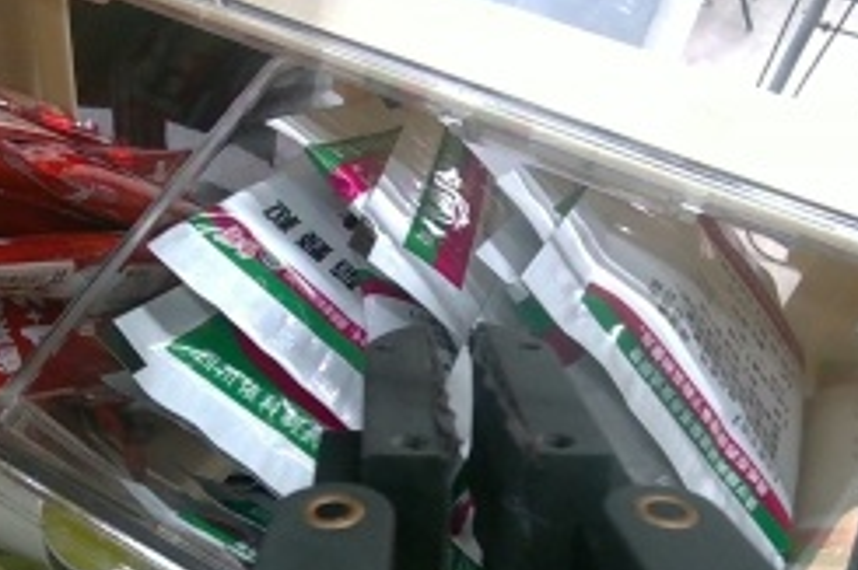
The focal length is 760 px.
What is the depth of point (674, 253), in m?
0.144
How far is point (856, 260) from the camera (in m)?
0.118
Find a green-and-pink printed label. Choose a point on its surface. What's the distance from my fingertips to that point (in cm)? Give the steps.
Where the fingertips would meet: pixel (447, 389), depth ≈ 11.2 cm
Green-and-pink printed label: pixel (618, 319), depth ≈ 12.8 cm
Ahead = object depth - fingertip depth = 12.8 - 11.2 = 1.6 cm
Right of the fingertips ≈ 3.0 cm
Down from the fingertips ≈ -1.1 cm
Straight-line distance = √(ahead² + right² + down²) = √(1.6² + 3.0² + (-1.1)²) = 3.6 cm
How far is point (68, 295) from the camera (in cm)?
13.4
